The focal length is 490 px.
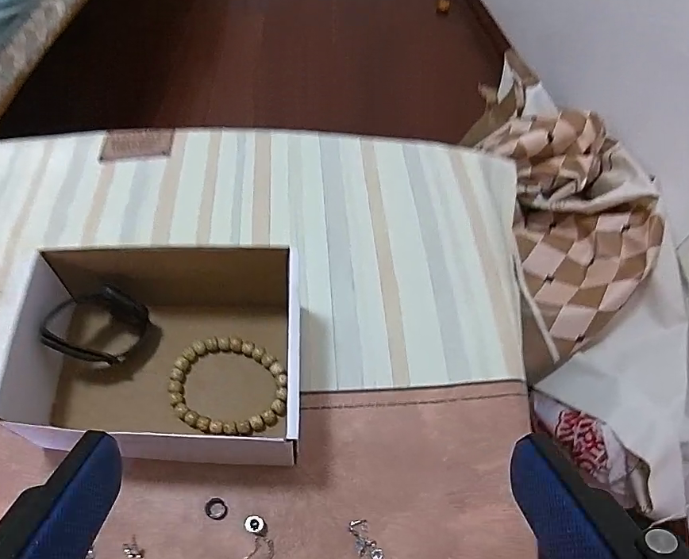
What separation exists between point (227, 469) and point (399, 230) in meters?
0.228

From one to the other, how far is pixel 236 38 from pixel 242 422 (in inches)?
53.65

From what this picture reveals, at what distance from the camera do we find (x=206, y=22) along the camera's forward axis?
139.6 centimetres

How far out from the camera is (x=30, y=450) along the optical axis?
272mm

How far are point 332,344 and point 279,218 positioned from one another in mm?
119

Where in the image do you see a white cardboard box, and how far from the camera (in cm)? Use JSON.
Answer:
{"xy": [152, 448], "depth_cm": 25.1}

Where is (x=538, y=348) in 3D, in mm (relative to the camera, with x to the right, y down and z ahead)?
(287, 99, 679)

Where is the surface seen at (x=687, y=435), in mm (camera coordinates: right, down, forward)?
(525, 228, 580)

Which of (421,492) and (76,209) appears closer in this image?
(421,492)

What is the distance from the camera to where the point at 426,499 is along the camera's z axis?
0.931 feet

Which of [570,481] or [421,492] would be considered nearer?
[570,481]

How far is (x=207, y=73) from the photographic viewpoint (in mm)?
1229

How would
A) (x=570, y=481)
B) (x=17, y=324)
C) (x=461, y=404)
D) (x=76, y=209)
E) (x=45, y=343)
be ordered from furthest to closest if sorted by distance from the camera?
1. (x=76, y=209)
2. (x=461, y=404)
3. (x=45, y=343)
4. (x=17, y=324)
5. (x=570, y=481)

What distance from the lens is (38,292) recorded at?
0.276 meters

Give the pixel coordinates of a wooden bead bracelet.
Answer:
(228, 385)

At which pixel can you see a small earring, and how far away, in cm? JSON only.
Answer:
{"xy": [133, 549], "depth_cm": 24.8}

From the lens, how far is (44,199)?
0.391 meters

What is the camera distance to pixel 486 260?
388 mm

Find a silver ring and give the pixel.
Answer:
(253,525)

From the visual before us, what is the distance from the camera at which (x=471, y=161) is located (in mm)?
453

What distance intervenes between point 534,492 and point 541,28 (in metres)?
1.338

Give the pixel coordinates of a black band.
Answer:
(97, 325)
